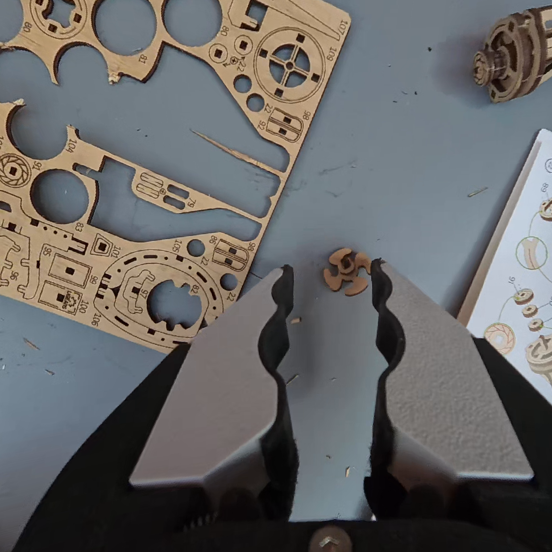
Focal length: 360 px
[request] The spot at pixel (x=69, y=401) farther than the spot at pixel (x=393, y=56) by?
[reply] 2.5 centimeters
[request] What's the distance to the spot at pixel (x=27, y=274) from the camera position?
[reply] 17.3 centimeters
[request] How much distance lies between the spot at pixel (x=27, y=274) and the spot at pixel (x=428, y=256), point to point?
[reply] 17.4 centimeters
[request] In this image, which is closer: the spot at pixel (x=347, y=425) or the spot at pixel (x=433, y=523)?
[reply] the spot at pixel (x=433, y=523)
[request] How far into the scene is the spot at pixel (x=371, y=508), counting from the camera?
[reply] 16.5 centimeters
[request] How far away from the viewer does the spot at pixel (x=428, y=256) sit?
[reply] 15.9 centimeters
